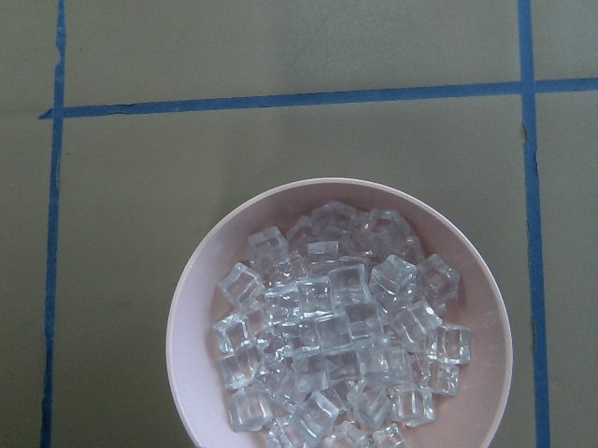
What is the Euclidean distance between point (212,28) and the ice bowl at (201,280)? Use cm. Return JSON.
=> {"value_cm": 23.1}
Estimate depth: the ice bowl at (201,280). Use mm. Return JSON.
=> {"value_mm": 286}
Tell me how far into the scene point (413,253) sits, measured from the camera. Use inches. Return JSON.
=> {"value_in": 11.6}
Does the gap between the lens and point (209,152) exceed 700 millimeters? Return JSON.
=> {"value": false}
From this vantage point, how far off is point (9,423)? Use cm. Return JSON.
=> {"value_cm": 37.9}
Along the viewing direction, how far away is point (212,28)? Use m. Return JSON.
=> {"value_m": 0.381}
